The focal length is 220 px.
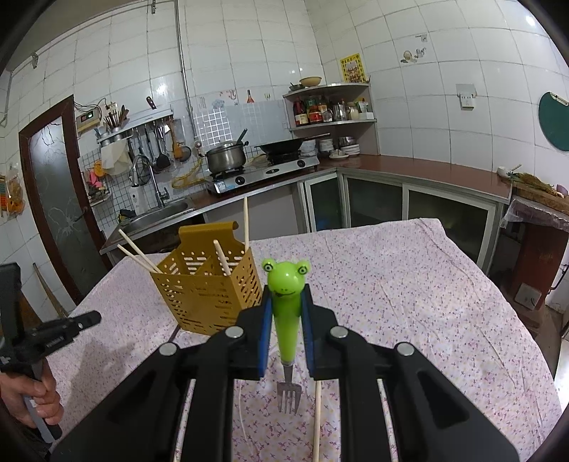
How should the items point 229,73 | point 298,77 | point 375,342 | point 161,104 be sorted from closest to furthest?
point 375,342 → point 161,104 → point 229,73 → point 298,77

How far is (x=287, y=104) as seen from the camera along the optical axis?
1.681m

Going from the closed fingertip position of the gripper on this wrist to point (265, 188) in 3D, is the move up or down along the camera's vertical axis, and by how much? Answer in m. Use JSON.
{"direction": "up", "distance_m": 0.287}

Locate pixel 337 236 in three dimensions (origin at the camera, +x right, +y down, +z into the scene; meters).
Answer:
(0.132, 0.006, 0.544)

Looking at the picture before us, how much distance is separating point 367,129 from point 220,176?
1.295 m

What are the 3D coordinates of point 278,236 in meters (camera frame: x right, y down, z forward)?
(-0.045, 0.016, 1.415)

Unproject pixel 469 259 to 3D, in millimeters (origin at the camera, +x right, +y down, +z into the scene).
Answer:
(393, 56, 342)

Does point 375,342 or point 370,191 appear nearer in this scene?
point 375,342

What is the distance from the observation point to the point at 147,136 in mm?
1159

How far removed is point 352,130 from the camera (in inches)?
69.65

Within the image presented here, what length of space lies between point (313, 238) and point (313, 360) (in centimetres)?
49.8

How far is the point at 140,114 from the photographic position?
1134 mm

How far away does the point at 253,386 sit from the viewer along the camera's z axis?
0.231 meters

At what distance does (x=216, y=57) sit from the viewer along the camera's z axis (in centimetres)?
124.8

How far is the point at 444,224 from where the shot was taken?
891mm

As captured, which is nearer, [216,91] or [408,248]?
[408,248]

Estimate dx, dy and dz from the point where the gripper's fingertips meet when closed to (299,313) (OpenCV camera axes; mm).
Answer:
(7, 6, -18)

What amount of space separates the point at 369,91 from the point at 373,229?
1.543 metres

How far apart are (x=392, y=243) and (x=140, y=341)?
22.55 inches

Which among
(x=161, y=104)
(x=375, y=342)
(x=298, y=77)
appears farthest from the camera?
(x=298, y=77)

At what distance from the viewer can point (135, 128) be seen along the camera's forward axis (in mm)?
1098

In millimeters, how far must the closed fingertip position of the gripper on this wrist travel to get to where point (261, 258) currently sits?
394

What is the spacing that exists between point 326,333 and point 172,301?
31.0cm

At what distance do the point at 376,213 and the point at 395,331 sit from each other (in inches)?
46.28

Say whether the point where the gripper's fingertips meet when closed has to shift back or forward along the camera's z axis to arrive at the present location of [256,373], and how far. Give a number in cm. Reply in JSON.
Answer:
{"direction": "back", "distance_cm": 6.6}

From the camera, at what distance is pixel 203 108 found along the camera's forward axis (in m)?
1.357

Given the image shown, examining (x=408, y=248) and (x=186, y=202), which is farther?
(x=186, y=202)
